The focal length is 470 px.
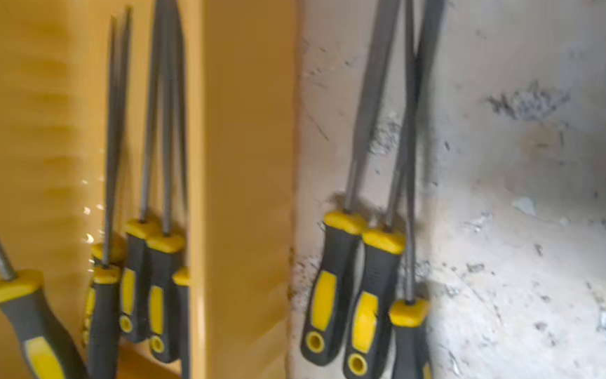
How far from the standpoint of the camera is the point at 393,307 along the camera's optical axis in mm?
169

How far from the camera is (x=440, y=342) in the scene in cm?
17.4

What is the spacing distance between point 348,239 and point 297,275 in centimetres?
4.0

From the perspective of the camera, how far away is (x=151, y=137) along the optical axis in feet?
0.784

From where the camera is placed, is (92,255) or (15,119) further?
(92,255)

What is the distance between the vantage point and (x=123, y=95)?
247 millimetres

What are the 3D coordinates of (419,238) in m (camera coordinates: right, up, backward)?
(0.045, -0.017, -0.175)

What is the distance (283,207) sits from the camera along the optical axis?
0.186 metres

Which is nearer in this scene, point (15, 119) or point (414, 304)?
point (414, 304)

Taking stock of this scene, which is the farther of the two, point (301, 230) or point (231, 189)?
point (301, 230)

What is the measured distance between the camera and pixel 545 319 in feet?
0.501

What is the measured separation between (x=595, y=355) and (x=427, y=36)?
0.115 metres

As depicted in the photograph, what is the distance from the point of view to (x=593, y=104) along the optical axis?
0.138 meters

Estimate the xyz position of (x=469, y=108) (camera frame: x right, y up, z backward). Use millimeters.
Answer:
(58, 26, -159)

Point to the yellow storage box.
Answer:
(244, 100)

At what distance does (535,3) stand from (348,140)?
78mm

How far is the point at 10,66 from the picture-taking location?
234 mm
